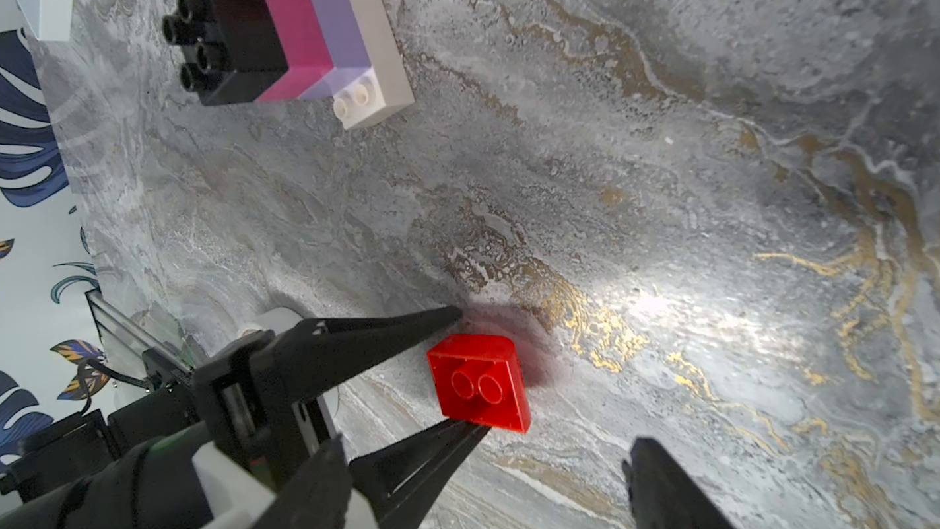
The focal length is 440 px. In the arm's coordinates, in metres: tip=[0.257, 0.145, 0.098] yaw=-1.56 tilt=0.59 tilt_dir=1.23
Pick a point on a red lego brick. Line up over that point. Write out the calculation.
Red lego brick: at (474, 364)
Going straight down, the gripper lands at: (625, 297)
Offset right in the image ≈ -0.059 m
Offset up in the image ≈ -0.038 m
Image right, in the arm's axes = (cos(yaw), sin(yaw)) = (cos(-1.56), sin(-1.56)) = (0.011, -1.000)
Image up, in the arm's axes = (-sin(yaw), cos(yaw)) = (1.000, 0.011)
Move = offset right × image right + offset up × image up = -0.059 × (0.011, -1.000) + (-0.038) × (1.000, 0.011) = (-0.039, 0.059) m
Target = tip + move = (0.257, 0.145) + (-0.039, 0.059) = (0.218, 0.204) m
Length of the move = √((-0.039)² + 0.059²) = 0.071 m
Lined up before moving (within 0.02 m)? 0.071 ≥ 0.02, so no
